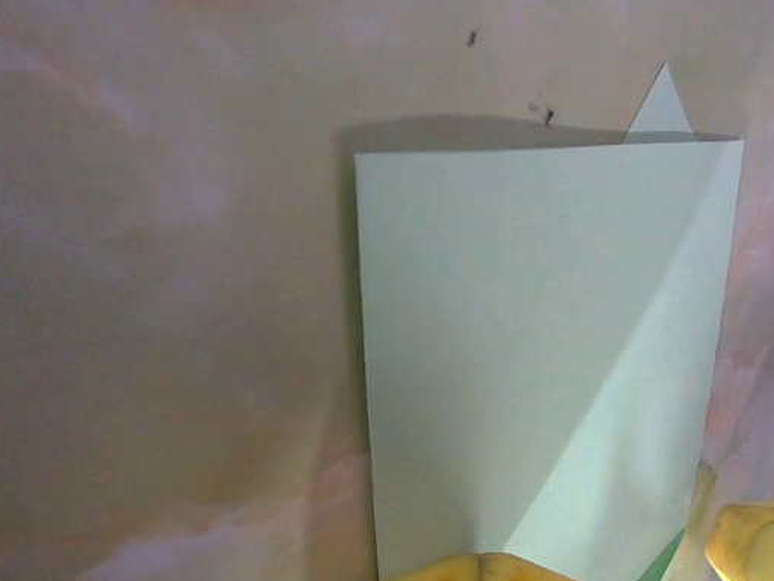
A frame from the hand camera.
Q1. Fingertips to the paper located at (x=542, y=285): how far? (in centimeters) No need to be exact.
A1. About 4 cm from the paper located at (x=542, y=285).

